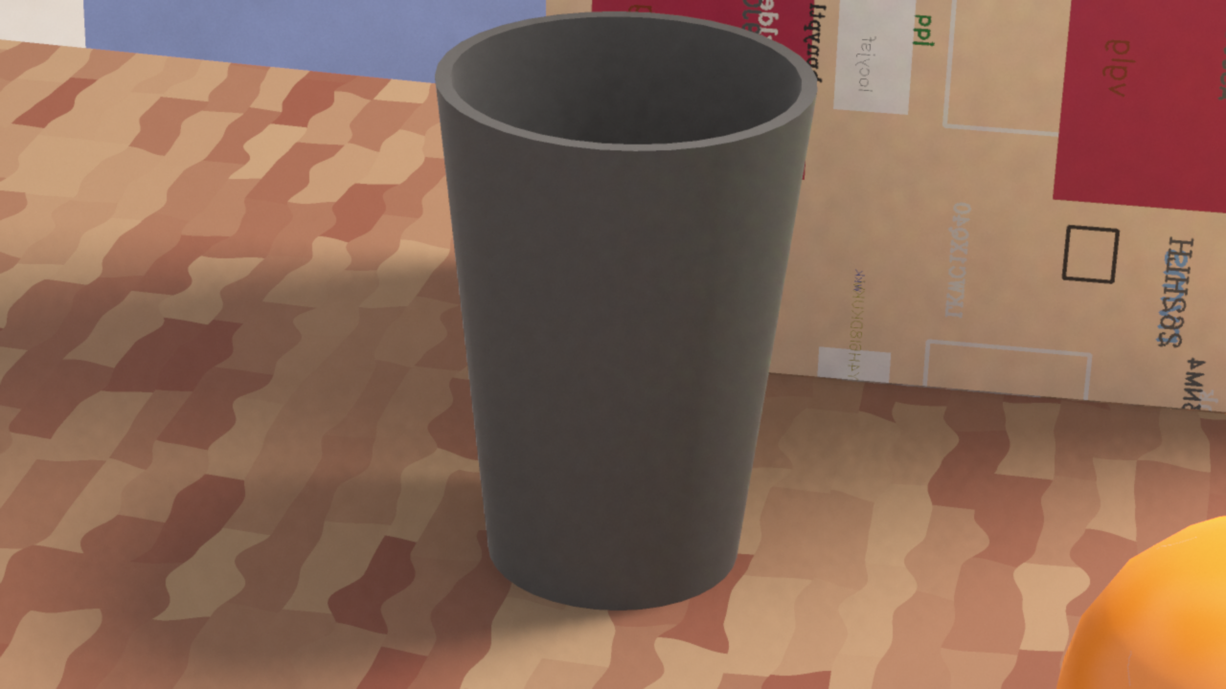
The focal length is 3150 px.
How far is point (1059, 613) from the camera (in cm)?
62.9
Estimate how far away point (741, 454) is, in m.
0.62
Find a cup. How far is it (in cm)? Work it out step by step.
Location: (620, 288)
Edges: (618, 11), (684, 599)
Apparent size = √((684 − 618)² + (599 − 11)²) = 592 px
Real size ≈ 11.9 cm
Distance = focal length × real size / apparent size = 3150 × 11.9 / 592 = 63.3 cm
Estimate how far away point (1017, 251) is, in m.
0.70
